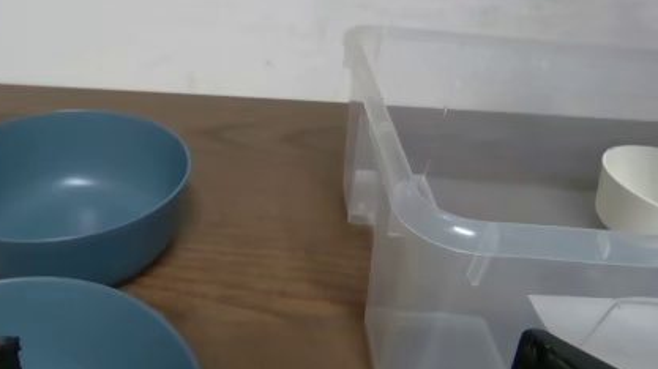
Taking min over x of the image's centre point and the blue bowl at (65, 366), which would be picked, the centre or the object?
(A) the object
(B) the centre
(A)
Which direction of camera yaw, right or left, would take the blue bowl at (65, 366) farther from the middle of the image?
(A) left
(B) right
(B)
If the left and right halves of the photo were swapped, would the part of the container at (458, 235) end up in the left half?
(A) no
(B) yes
(B)
